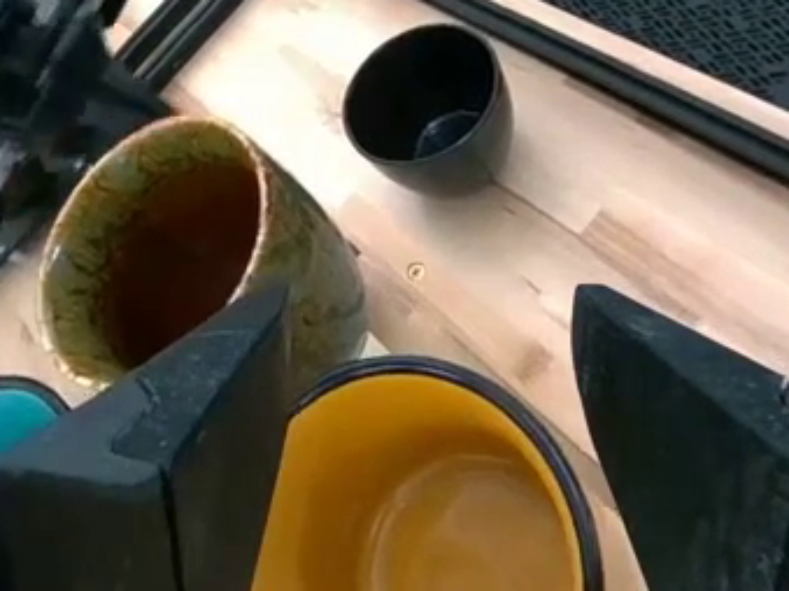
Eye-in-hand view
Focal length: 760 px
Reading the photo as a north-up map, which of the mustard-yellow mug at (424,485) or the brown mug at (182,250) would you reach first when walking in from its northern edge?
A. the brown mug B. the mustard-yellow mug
A.
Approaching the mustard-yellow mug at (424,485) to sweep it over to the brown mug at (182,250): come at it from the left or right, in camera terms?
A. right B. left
A.
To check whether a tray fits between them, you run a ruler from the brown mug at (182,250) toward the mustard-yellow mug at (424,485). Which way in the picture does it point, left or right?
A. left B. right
B.
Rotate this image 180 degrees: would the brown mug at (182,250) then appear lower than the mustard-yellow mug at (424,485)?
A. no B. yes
B.
